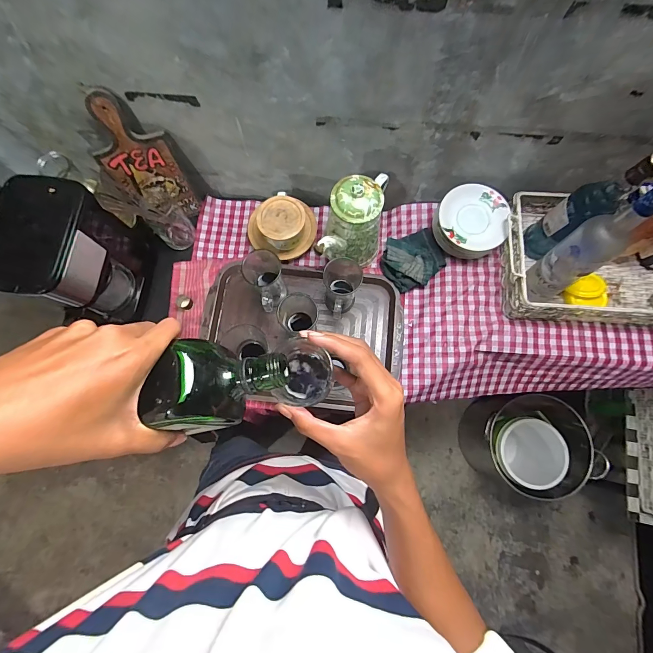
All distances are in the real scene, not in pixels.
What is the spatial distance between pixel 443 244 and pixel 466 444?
3.123 ft

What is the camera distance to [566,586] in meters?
1.296

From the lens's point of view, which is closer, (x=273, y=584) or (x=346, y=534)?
(x=273, y=584)

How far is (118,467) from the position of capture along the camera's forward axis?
53.25 inches

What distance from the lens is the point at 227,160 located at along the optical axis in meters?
0.748

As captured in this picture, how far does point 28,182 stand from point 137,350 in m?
0.546

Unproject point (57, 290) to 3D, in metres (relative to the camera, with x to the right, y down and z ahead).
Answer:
(-0.424, -0.057, 0.536)

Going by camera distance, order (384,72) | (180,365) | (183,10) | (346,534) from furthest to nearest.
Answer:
(384,72) > (183,10) > (346,534) > (180,365)

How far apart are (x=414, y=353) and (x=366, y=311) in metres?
0.140

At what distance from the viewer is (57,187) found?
1.834ft

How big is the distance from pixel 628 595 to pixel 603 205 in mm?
1572

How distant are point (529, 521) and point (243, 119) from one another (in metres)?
1.657

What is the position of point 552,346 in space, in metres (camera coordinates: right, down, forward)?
(0.472, 0.043, 0.711)

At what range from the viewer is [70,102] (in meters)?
0.622

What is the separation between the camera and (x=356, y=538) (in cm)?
34.8

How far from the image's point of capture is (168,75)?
21.80 inches

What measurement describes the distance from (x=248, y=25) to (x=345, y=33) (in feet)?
0.437

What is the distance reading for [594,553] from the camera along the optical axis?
4.342 feet

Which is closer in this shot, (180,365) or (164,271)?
(180,365)

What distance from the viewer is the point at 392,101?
1.856 feet

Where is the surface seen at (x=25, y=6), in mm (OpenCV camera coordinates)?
(-419, -446, 474)

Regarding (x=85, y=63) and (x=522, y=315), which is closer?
(x=85, y=63)

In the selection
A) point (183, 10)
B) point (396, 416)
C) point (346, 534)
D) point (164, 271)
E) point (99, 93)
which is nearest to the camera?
point (396, 416)
